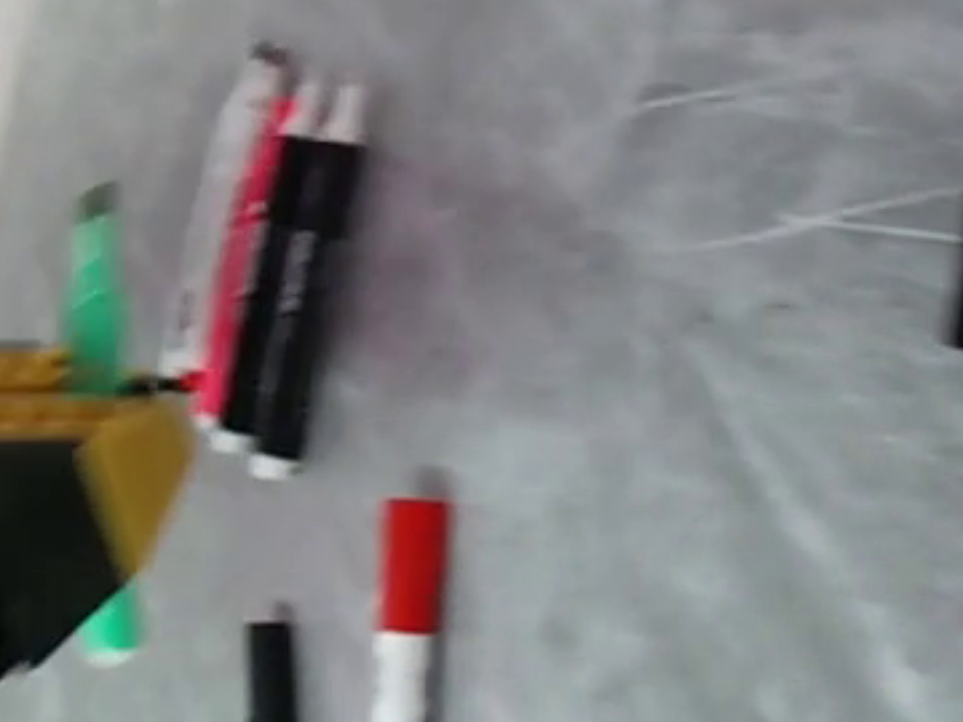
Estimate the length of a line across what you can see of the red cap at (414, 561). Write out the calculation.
True size ≈ 3.7 cm
Endpoints: (412, 632), (417, 498)
Size in pixels = sqrt((417 - 412)^2 + (632 - 498)^2) = 134 px
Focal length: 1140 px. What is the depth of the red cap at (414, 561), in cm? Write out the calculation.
Distance from the camera = focal length * true size / size in pixels = 1140 * 3.7 / 134 = 31.5 cm
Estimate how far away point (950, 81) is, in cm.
23.5
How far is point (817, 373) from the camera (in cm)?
24.7
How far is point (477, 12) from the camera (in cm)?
34.4
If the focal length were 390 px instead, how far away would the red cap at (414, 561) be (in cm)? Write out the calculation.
Distance from the camera = focal length * true size / size in pixels = 390 * 3.7 / 134 = 10.8 cm
